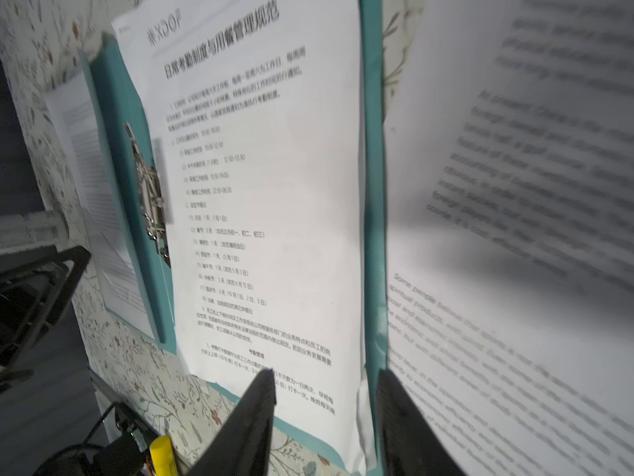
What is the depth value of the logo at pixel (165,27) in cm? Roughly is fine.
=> 19cm
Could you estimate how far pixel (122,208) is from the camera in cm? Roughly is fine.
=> 29cm
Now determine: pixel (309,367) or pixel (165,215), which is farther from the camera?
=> Pixel (165,215)
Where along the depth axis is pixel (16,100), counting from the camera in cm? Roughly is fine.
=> 51cm
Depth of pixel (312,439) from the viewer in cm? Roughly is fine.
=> 20cm
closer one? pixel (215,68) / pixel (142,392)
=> Pixel (215,68)
